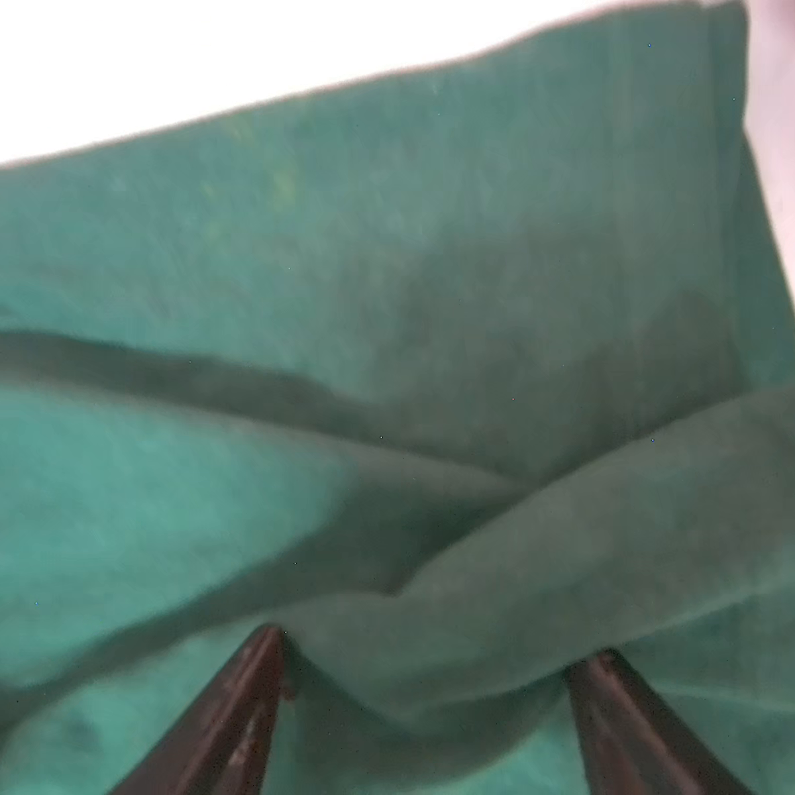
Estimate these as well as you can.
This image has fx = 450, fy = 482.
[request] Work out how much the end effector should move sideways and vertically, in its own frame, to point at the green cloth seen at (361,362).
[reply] 14 mm to the left, then 43 mm up
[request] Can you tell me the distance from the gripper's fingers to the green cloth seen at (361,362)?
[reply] ~64 mm
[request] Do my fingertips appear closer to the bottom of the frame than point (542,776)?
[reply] no
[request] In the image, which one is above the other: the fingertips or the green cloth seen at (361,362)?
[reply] the green cloth seen at (361,362)
